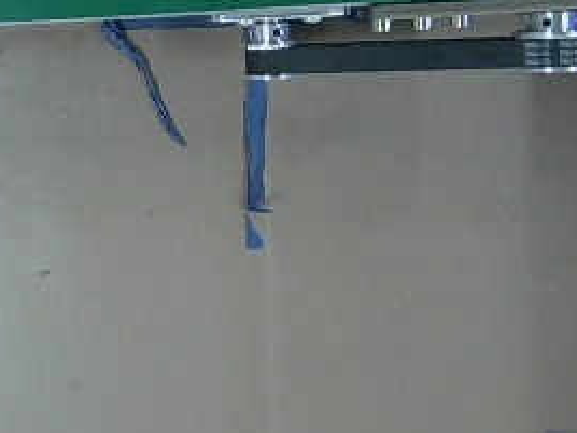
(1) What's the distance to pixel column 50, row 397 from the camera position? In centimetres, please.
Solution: roughly 44.7 centimetres
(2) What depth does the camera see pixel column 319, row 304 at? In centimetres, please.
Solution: roughly 45.3 centimetres
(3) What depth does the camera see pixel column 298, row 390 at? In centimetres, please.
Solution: roughly 46.1 centimetres
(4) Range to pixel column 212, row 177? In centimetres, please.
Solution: roughly 43.4 centimetres
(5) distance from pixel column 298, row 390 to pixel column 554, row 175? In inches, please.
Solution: roughly 5.8 inches
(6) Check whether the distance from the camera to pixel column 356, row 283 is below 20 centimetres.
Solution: no
